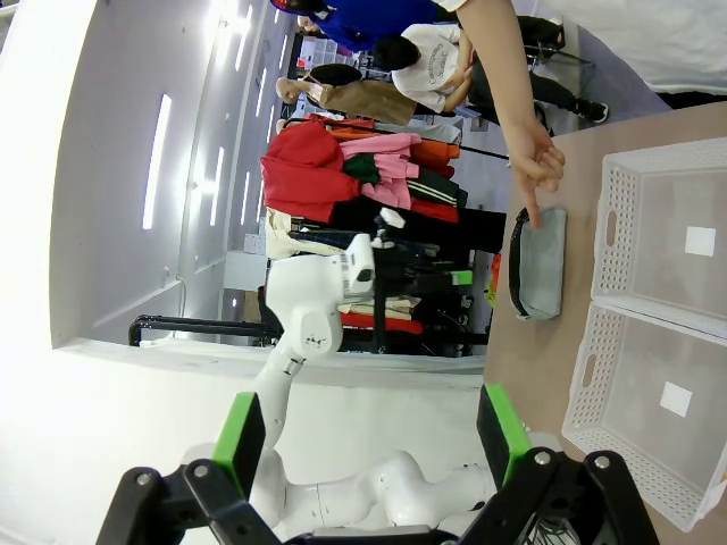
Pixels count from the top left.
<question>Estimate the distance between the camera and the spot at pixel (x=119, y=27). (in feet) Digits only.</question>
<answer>5.7</answer>
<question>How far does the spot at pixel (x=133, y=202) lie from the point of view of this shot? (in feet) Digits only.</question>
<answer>8.3</answer>
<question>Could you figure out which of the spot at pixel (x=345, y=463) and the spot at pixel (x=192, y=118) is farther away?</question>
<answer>spot at pixel (x=192, y=118)</answer>
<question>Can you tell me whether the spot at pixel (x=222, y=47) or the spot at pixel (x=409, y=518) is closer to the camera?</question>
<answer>spot at pixel (x=409, y=518)</answer>
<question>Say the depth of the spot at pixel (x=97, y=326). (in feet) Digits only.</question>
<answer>7.1</answer>
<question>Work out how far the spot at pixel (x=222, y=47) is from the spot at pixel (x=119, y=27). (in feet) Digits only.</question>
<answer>7.8</answer>
